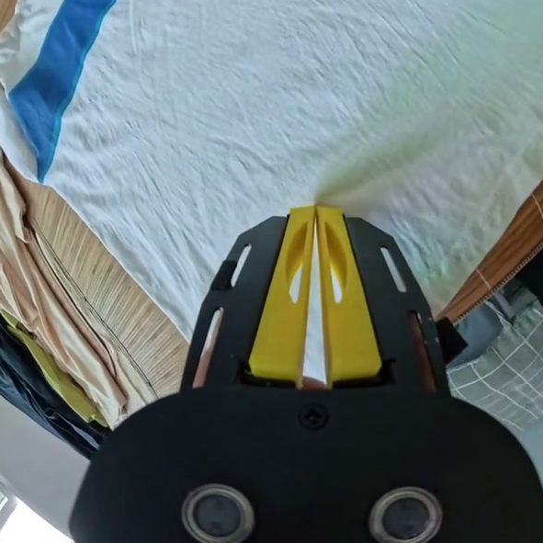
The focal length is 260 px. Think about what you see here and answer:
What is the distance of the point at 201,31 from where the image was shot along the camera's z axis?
0.15m

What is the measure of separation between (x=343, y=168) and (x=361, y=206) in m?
0.03

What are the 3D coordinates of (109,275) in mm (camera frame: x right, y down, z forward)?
(-208, 13, 305)

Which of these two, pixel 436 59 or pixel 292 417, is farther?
pixel 436 59

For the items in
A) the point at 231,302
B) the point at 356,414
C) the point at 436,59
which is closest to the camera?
the point at 356,414

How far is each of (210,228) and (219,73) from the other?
128 mm

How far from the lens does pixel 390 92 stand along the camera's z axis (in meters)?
0.13

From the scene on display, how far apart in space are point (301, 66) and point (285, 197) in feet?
0.32

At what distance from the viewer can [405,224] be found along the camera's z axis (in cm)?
15.6

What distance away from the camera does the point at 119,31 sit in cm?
17.1

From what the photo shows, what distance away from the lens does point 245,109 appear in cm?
17.0

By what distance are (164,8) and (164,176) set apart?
16.8 centimetres

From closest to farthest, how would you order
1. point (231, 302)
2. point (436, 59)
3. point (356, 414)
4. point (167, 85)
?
1. point (356, 414)
2. point (231, 302)
3. point (436, 59)
4. point (167, 85)

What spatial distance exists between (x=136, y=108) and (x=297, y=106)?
0.16 metres

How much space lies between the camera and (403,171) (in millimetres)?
146

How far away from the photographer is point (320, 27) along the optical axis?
12.7 centimetres

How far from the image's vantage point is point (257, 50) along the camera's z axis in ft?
0.49

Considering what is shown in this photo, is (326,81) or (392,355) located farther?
(326,81)

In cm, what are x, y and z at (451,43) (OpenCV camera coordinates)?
(11.9, -15.0, 9.9)

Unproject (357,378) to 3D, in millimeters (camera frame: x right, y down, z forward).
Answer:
(22, 30, 65)

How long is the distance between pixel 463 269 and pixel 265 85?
20.0 cm

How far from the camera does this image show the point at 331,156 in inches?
6.41

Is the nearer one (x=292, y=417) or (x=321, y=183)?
(x=292, y=417)
